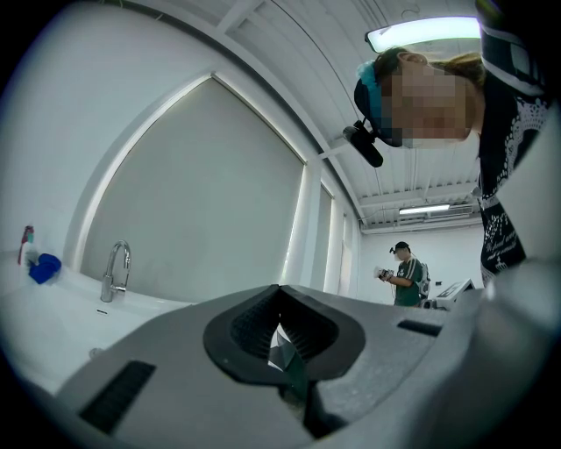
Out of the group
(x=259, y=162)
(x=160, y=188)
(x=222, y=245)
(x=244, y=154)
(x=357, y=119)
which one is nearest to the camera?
(x=160, y=188)

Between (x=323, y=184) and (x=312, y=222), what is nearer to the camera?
(x=312, y=222)

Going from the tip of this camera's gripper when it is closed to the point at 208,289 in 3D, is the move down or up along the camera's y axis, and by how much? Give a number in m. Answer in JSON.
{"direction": "down", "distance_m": 0.402}

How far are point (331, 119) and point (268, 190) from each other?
1.391 m

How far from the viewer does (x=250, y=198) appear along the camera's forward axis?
1.107 m

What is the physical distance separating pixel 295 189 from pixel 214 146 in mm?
1056

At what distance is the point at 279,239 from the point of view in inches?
52.89

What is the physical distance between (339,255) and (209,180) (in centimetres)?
230.0

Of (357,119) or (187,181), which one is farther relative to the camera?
(357,119)

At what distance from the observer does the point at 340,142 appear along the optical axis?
1.691 meters

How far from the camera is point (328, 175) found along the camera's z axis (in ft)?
6.905

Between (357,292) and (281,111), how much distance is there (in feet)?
13.829

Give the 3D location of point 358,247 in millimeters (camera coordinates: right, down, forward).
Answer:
(2217, 718, 3355)

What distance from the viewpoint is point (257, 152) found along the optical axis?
1.196 metres

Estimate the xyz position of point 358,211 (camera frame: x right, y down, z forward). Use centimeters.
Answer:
(217.0, -29.0, 335.5)

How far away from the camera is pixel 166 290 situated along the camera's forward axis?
57.1 centimetres

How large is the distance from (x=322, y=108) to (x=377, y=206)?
8.871ft

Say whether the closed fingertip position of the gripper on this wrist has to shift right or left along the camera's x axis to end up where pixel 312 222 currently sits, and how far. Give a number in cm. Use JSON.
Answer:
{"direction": "right", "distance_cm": 37.3}

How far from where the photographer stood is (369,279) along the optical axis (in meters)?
3.106

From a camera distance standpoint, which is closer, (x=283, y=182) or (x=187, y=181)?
(x=187, y=181)

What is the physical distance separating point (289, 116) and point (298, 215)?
1.291 meters

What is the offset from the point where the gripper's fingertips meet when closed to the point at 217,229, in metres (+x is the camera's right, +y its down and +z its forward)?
(-0.441, -0.004, 0.763)

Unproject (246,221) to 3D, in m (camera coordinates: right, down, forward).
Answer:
(-0.272, -0.007, 1.066)

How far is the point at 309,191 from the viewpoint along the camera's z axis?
1.646 metres

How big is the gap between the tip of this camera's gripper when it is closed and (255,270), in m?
1.067

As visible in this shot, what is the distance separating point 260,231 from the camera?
116.9cm

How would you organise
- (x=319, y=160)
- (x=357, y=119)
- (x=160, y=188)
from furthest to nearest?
(x=319, y=160)
(x=357, y=119)
(x=160, y=188)
